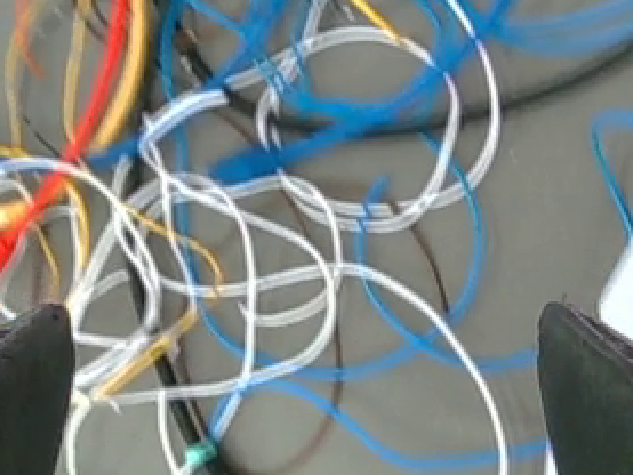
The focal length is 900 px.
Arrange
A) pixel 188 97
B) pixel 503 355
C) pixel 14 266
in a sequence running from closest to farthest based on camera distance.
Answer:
pixel 503 355 → pixel 188 97 → pixel 14 266

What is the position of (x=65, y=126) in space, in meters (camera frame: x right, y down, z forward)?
(-0.121, -0.054, 0.433)

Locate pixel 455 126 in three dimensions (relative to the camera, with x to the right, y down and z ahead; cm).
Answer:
(5.5, -4.4, 35.2)

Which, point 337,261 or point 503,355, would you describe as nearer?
point 503,355

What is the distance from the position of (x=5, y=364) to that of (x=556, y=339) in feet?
0.26

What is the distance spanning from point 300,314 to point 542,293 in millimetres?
98

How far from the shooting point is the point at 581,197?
1.092 ft

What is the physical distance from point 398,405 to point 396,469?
0.02m

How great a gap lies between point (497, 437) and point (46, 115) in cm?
26.2

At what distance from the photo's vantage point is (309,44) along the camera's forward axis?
0.39 meters

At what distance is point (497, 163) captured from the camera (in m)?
0.35

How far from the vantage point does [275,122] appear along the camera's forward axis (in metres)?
0.38

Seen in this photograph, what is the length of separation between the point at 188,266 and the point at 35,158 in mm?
102

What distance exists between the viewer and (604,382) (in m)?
0.12

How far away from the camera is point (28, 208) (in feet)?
1.34

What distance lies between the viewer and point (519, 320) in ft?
1.10

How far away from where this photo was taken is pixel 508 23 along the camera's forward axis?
35.3cm

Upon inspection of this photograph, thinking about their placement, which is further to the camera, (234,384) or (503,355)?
(234,384)

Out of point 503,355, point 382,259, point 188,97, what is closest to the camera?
point 503,355

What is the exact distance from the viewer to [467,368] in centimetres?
34.1

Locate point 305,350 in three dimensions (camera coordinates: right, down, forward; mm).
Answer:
(-4, 46, 366)

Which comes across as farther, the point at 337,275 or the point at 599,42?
the point at 337,275

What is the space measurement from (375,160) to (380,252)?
38 millimetres
